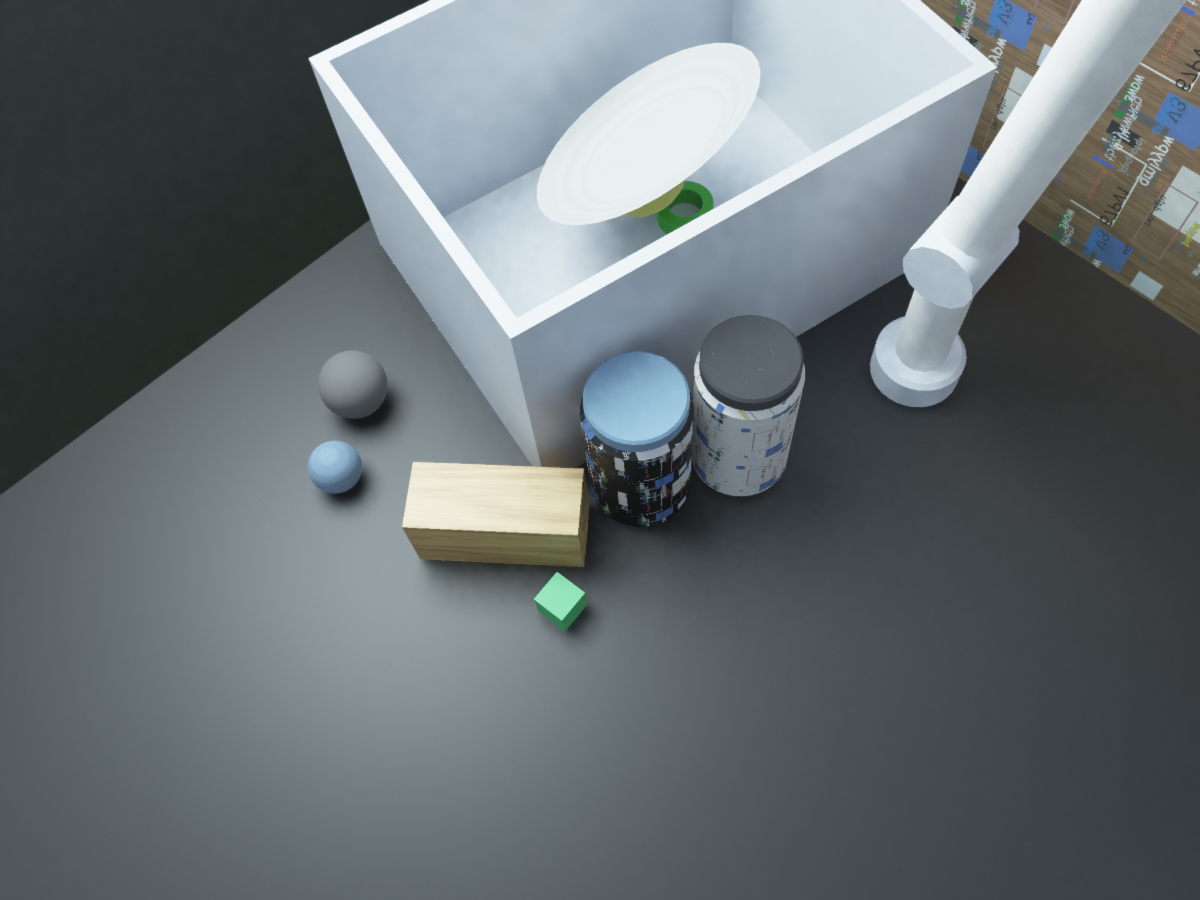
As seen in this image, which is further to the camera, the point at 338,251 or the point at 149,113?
the point at 149,113

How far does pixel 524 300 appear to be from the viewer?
0.954 m

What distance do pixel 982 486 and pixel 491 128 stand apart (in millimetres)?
516

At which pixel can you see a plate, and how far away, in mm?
(648, 134), 873 mm

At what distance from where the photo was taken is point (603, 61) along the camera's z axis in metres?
0.961

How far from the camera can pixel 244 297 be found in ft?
4.426

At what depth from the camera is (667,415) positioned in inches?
28.87

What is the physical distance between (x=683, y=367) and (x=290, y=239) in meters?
0.699

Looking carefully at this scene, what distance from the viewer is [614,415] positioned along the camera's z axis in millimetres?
736

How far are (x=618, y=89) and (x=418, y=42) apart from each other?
0.591ft

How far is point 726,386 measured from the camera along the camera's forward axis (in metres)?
0.730

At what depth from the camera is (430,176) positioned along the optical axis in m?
0.951

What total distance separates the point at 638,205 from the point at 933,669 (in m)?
0.403

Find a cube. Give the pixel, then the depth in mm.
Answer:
(560, 601), 799 mm

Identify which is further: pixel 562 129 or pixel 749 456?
pixel 562 129

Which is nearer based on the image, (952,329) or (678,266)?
(678,266)

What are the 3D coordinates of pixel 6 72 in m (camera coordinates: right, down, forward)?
(-0.526, -0.335, 0.951)

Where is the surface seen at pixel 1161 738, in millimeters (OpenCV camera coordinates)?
(396, 204, 757)

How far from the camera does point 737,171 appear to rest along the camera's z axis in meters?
1.006
